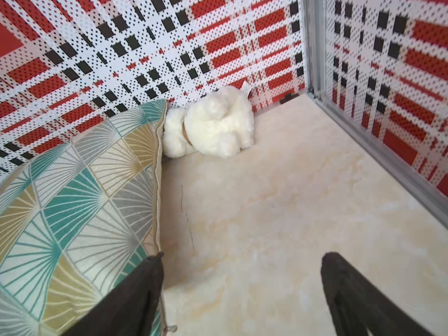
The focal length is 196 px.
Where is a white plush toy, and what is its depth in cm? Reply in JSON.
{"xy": [216, 125], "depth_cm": 40.4}
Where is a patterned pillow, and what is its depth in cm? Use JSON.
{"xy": [57, 204], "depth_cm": 25.9}
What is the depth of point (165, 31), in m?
0.391
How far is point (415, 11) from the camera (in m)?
0.244
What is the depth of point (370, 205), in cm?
29.6
